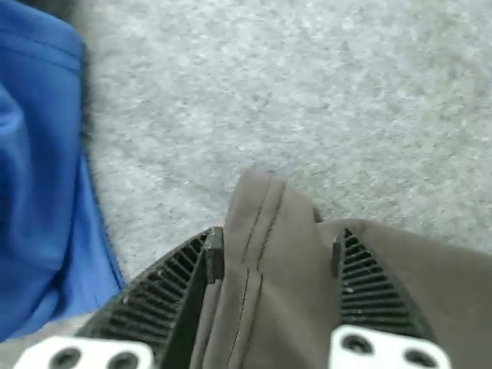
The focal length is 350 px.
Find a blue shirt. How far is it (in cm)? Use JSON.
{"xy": [38, 154], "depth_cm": 13.8}
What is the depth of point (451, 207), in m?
0.165
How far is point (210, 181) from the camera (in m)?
0.163
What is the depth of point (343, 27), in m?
0.155
